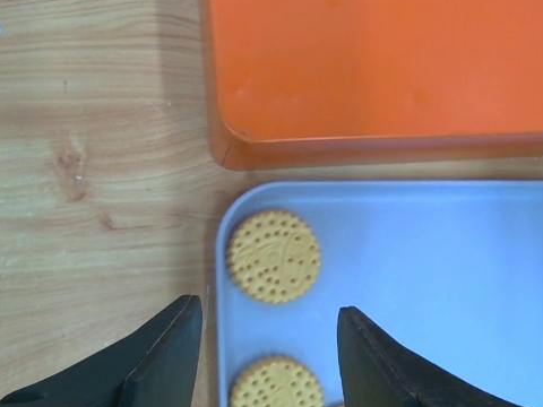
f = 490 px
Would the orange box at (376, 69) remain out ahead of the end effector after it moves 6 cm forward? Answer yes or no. Yes.
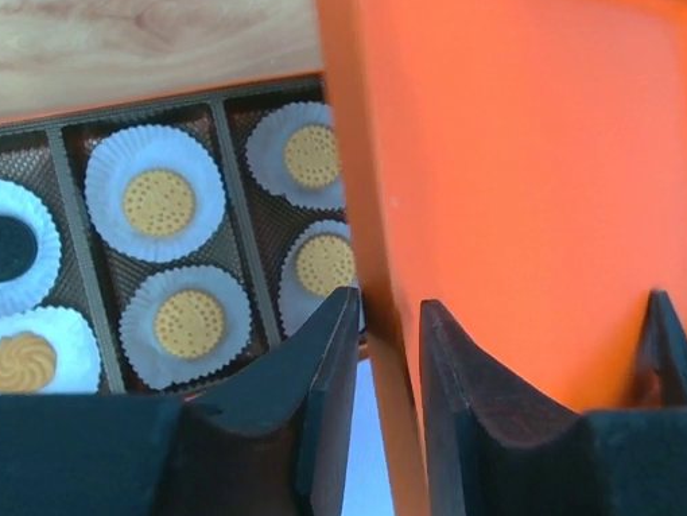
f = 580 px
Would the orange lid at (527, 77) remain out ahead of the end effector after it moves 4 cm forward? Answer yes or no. Yes.
